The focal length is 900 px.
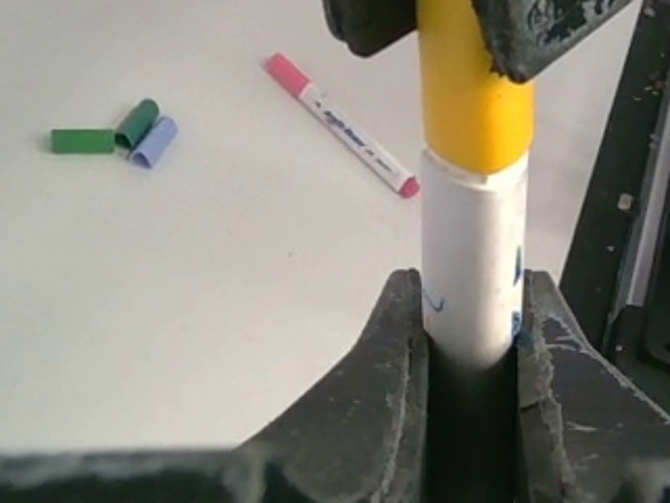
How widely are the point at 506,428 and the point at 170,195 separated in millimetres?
385

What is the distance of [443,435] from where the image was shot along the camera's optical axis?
115 mm

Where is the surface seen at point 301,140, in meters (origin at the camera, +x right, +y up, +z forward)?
(-0.017, 0.064, 0.521)

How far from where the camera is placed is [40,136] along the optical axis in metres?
0.49

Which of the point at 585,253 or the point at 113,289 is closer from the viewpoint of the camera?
the point at 113,289

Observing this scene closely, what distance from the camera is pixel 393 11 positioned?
0.09m

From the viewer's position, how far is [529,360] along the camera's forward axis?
10.3 cm

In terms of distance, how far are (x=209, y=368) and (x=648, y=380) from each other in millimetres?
224

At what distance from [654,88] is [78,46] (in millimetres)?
384

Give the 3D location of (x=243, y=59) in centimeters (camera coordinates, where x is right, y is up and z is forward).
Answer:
(-5.3, 11.6, 54.9)

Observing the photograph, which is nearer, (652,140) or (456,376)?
(456,376)

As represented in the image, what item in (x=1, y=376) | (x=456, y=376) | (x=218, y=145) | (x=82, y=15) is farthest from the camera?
(x=82, y=15)

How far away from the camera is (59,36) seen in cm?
53.2

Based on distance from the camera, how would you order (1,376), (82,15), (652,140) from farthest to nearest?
(652,140), (82,15), (1,376)

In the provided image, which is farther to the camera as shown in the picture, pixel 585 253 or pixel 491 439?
pixel 585 253

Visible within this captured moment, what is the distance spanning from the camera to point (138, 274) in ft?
1.48

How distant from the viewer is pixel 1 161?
0.47 m

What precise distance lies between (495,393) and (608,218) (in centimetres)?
45.0

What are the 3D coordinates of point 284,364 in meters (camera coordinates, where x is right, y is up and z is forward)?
(-0.021, -0.052, 0.437)

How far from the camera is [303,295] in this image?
46.1 centimetres

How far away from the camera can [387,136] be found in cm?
53.7

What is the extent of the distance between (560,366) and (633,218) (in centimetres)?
46.9

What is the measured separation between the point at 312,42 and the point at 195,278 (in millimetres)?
191
